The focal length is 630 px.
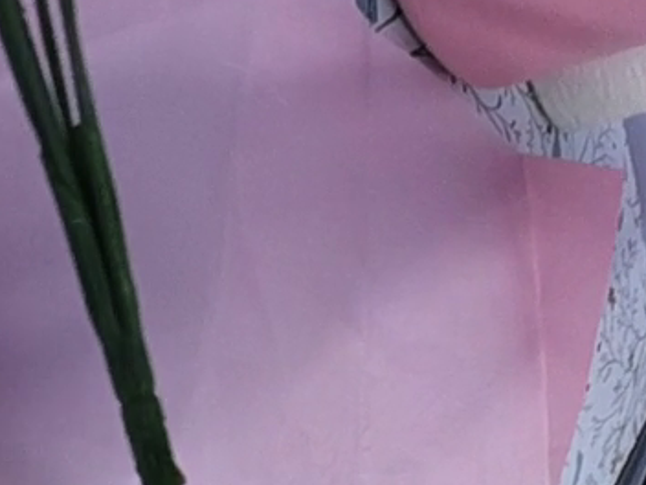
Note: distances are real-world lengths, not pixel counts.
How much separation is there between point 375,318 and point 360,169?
0.167ft

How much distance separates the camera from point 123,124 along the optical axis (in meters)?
0.144

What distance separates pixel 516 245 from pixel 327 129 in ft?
0.480

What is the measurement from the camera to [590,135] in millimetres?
438

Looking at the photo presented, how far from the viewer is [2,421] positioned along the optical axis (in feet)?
0.376

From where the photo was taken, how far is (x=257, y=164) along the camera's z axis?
0.576ft

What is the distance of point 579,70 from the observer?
1.079 feet

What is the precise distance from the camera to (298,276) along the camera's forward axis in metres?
0.184

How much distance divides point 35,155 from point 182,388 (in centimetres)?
6.6

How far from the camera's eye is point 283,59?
0.188m

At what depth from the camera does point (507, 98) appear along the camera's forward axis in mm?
328

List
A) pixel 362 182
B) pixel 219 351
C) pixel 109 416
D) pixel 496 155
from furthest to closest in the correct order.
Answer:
pixel 496 155, pixel 362 182, pixel 219 351, pixel 109 416

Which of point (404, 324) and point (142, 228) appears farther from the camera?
point (404, 324)

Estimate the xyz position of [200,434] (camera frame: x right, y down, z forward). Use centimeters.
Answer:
(-3.0, 4.9, 15.2)

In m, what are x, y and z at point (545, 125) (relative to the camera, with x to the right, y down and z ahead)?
(0.139, -0.071, 0.367)

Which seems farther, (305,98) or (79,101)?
(305,98)

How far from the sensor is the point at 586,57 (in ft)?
0.804

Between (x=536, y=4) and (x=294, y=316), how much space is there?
0.485 ft

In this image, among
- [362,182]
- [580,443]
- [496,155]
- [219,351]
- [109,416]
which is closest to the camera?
[109,416]

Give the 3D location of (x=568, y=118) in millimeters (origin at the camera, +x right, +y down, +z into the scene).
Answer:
(151, -75, 361)

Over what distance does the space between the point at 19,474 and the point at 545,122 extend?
347 mm

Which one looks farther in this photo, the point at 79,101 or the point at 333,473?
the point at 333,473

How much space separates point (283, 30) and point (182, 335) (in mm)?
100
